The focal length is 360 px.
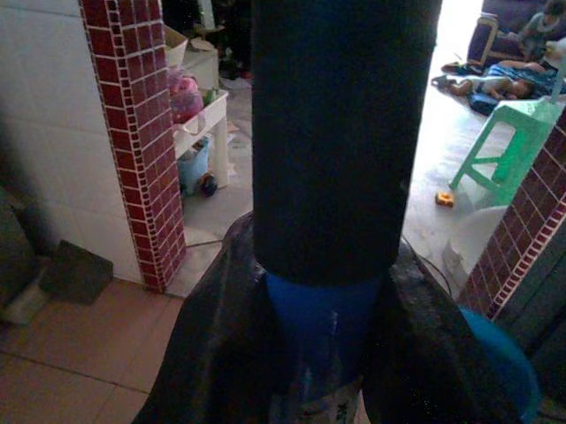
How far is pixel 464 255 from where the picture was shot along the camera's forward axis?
116.2cm

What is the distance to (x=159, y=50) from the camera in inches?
31.66

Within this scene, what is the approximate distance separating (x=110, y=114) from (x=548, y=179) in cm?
90.0

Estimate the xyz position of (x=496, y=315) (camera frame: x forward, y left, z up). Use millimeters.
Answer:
(836, -496, -250)

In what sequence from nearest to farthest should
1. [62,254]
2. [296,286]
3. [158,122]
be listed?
1. [296,286]
2. [158,122]
3. [62,254]

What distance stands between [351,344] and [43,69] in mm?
905

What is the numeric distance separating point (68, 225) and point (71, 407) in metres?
0.478

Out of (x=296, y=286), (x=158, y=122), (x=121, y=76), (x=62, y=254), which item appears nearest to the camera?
(x=296, y=286)

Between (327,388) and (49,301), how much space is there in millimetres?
1167

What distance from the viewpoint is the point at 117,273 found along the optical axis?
1091mm

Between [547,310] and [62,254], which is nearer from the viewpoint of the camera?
[547,310]

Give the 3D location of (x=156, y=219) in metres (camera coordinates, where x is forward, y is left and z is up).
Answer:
(0.932, 0.326, -0.029)

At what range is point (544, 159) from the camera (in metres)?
0.750

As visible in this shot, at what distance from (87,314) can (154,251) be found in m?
0.264

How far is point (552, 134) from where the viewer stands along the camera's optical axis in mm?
741

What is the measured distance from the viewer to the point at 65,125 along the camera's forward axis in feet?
2.709

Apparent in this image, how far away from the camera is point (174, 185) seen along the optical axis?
1005mm

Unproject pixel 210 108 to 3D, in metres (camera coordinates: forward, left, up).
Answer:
(1.231, 0.244, 0.341)

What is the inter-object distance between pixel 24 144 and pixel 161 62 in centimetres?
40.9

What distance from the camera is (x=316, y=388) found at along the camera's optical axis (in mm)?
70

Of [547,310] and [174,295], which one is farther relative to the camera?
[174,295]

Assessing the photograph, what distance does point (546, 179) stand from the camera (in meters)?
0.726

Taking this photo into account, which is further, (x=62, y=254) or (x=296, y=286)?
(x=62, y=254)
